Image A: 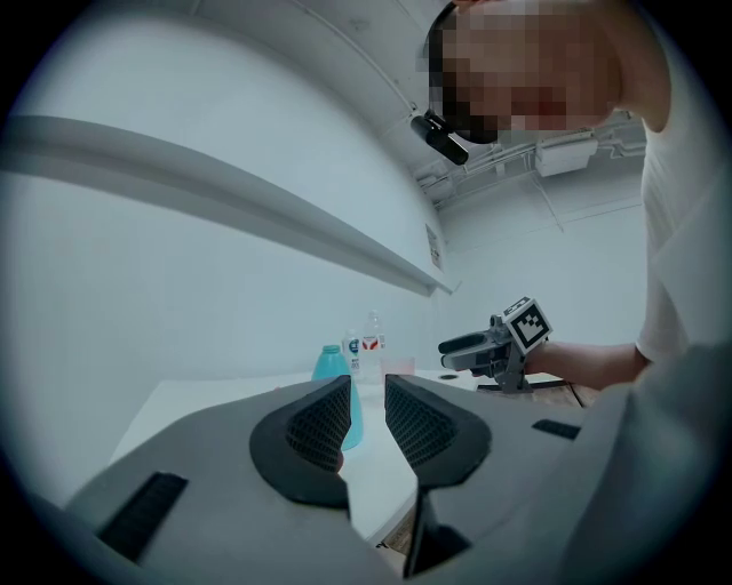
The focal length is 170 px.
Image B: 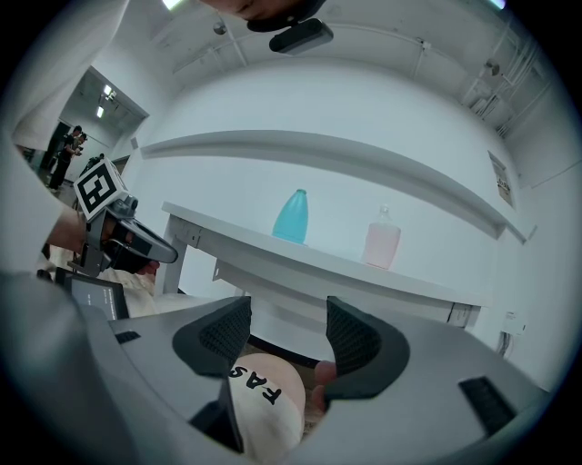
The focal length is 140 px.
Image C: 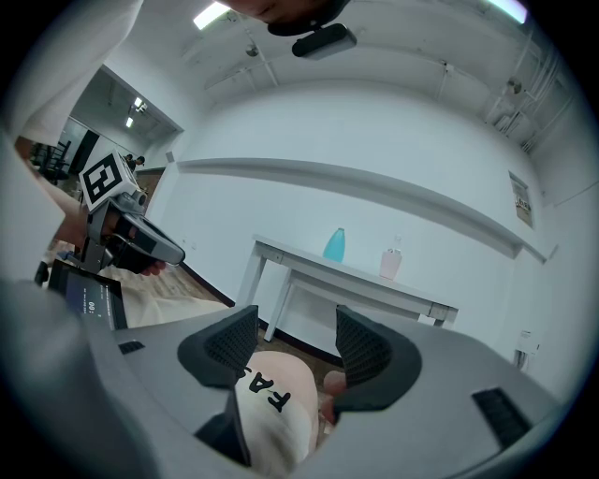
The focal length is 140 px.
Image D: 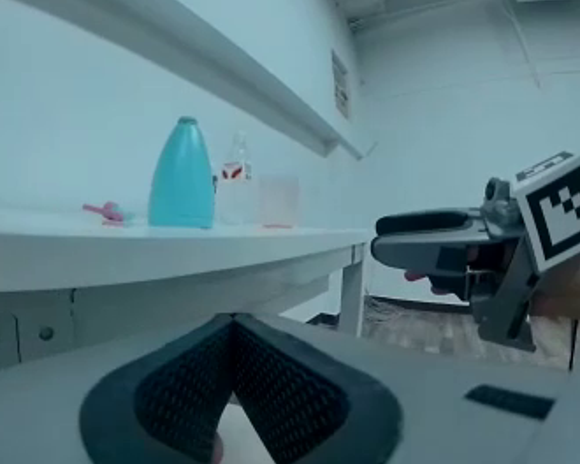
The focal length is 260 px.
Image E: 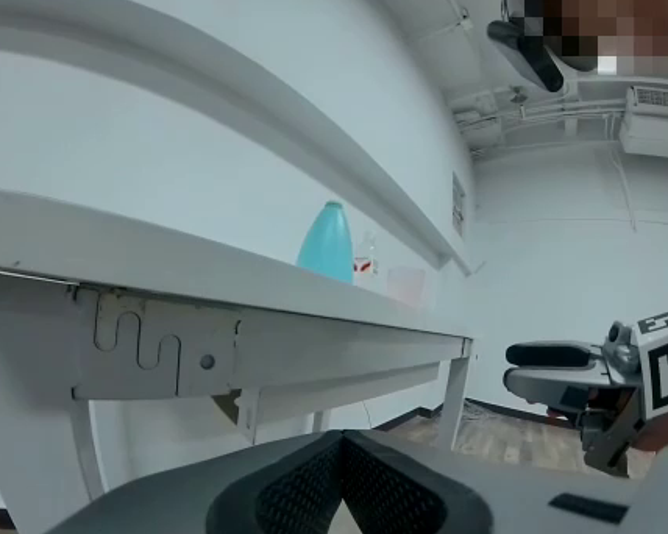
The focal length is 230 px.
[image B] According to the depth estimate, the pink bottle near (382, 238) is 0.27 m from the camera.
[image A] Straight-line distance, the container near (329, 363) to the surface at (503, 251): 2.85 m.
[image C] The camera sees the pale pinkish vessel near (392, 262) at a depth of 0.47 m.
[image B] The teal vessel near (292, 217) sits 0.32 m from the camera.
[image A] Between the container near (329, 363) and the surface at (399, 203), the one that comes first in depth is the container near (329, 363).
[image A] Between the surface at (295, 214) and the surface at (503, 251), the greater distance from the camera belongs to the surface at (503, 251).
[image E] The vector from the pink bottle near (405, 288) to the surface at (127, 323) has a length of 0.45 m.
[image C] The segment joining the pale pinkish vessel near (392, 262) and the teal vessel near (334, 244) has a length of 0.23 m.
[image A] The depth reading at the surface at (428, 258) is 1.78 m.
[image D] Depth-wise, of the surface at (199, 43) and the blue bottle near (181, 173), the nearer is the blue bottle near (181, 173).
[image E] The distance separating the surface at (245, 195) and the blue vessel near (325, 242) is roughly 0.60 m.
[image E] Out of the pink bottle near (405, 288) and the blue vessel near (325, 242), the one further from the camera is the pink bottle.
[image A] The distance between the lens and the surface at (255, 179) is 0.54 m.
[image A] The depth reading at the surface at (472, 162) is 1.95 m.
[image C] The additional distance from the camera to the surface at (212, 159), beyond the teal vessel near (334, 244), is 1.04 m.
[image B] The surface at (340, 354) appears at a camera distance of 0.06 m.
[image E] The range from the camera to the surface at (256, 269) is 0.11 m.
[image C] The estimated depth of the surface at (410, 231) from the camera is 0.91 m.
